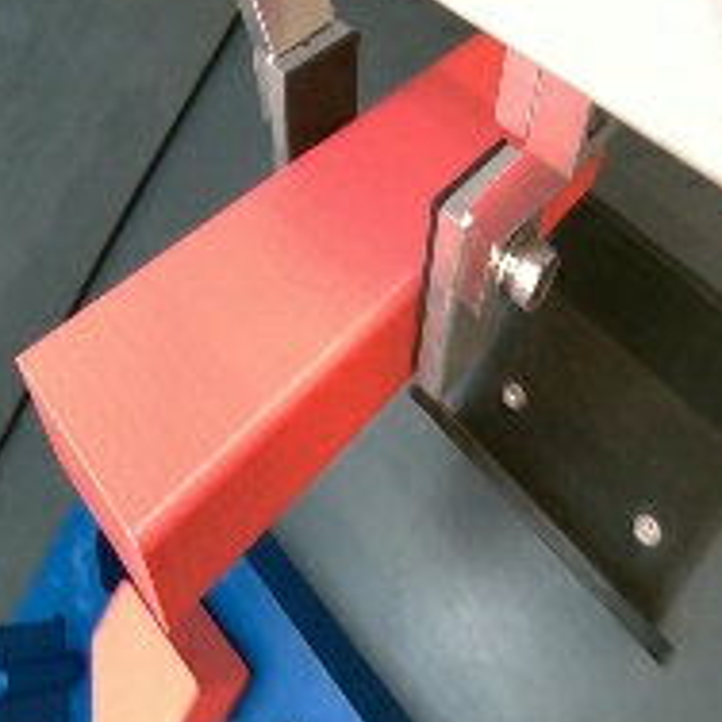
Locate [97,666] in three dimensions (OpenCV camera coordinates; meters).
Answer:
(-0.115, 0.100, 0.253)

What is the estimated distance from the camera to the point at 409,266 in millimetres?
135

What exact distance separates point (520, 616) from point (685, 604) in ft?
0.239

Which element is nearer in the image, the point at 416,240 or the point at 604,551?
the point at 416,240

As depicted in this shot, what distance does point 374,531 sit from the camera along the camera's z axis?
1.067ft

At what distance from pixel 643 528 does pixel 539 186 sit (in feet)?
0.638

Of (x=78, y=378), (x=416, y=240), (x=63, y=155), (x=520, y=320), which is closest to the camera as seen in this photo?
(x=78, y=378)

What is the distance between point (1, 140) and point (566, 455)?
0.373m

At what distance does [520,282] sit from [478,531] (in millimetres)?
206

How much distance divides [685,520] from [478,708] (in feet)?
0.385

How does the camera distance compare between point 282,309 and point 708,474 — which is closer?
point 282,309

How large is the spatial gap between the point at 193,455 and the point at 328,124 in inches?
3.24

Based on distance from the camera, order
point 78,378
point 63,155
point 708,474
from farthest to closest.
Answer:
point 63,155 > point 708,474 > point 78,378

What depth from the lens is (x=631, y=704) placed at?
271mm

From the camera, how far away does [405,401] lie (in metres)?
0.333

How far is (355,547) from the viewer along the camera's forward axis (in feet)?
1.075

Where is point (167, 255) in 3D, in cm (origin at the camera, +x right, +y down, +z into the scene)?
(-4.2, -1.7, 12.9)

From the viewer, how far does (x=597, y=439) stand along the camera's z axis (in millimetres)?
290

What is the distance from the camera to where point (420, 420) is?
1.076ft

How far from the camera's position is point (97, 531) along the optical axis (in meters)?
0.328

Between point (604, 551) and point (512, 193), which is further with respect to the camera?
point (604, 551)

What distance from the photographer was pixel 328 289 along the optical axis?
129 mm

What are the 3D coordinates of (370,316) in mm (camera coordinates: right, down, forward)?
(2, -7, 127)
